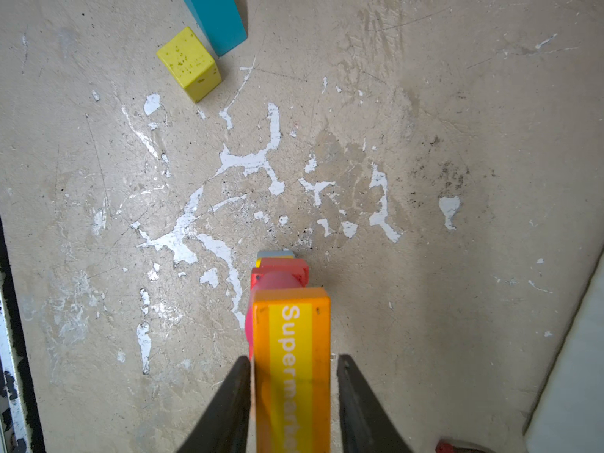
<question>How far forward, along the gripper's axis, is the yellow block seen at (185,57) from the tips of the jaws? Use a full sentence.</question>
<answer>The forward offset of the yellow block seen at (185,57) from the gripper's fingertips along the gripper's axis is 15.2 cm.</answer>
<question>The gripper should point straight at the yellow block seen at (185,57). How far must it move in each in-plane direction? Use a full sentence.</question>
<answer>Depth aside, aligning with the yellow block seen at (185,57) needs a move of 7.4 cm left and 10.6 cm up.</answer>
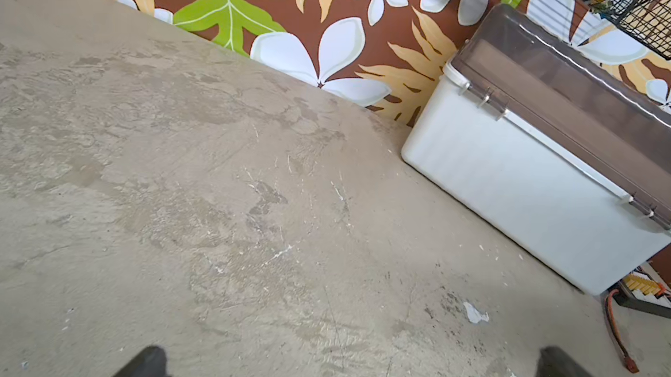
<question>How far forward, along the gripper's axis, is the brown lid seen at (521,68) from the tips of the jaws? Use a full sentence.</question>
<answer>The forward offset of the brown lid from the gripper's fingertips along the gripper's axis is 37.1 cm.</answer>
